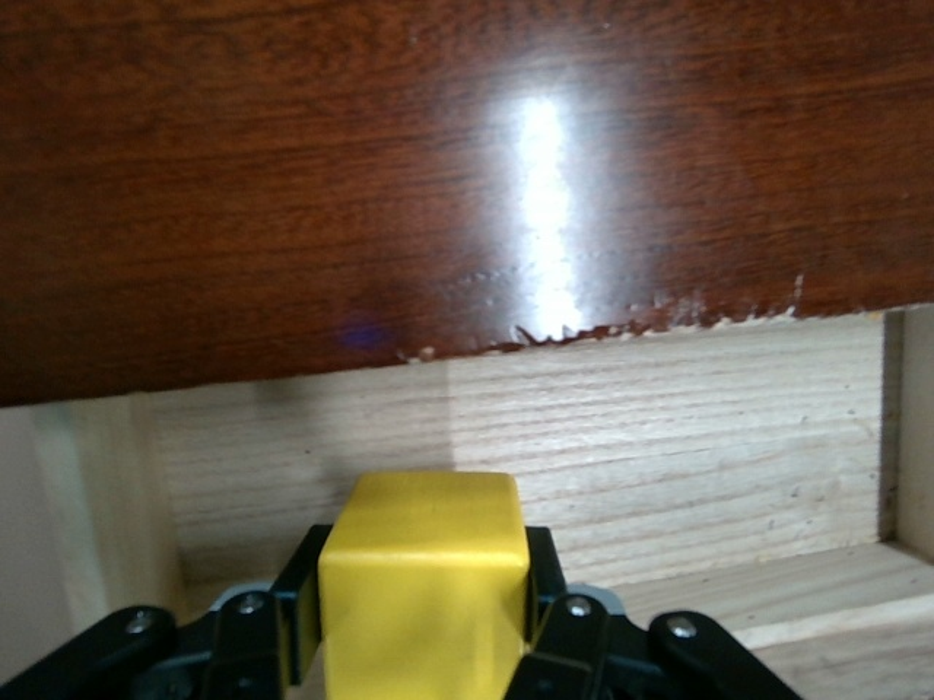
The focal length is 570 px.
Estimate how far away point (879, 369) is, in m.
0.244
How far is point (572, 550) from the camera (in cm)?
23.3
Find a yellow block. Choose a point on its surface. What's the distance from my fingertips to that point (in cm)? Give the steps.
Where the fingertips would meet: pixel (433, 557), depth: about 16.4 cm
Yellow block: pixel (423, 591), depth: about 13.5 cm
Ahead = object depth - fingertip depth = 13.5 - 16.4 = -2.9 cm
Right of the fingertips: about 0.0 cm
Down from the fingertips: about -0.2 cm
Total distance = sqrt(ahead^2 + right^2 + down^2) = sqrt((-2.9)^2 + 0.0^2 + (-0.2)^2) = 2.9 cm
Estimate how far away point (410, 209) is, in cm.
12.2
